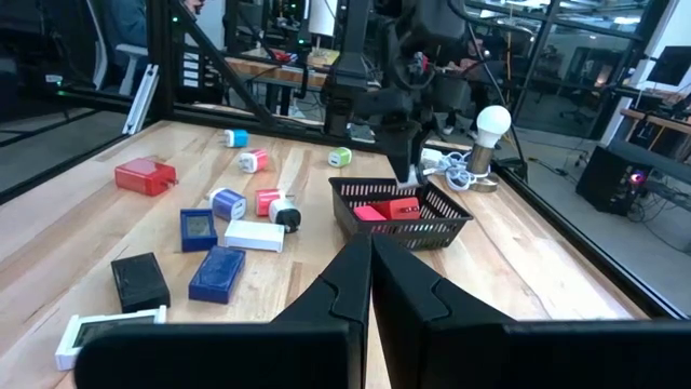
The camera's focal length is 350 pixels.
please estimate depth for the spot at pixel (452, 28)
Roughly is fine. ~15 inches.
Is the spot at pixel (477, 157) less than 50 inches away from where the picture was taken? Yep.
Tell me if the spot at pixel (645, 142) is nearer to the camera than 270 inches. Yep.
The spot at pixel (614, 294) — depth? Roughly is fine. ~17 inches.
From where the camera sits, does the spot at pixel (270, 309) lie nearer than the spot at pixel (595, 113)? Yep.
The spot at pixel (570, 293) is how far from the camera? Roughly is fine. ~16 inches.
For the log: distance between the spot at pixel (645, 142) and the spot at pixel (270, 309)? Roughly is fine. ~159 inches.
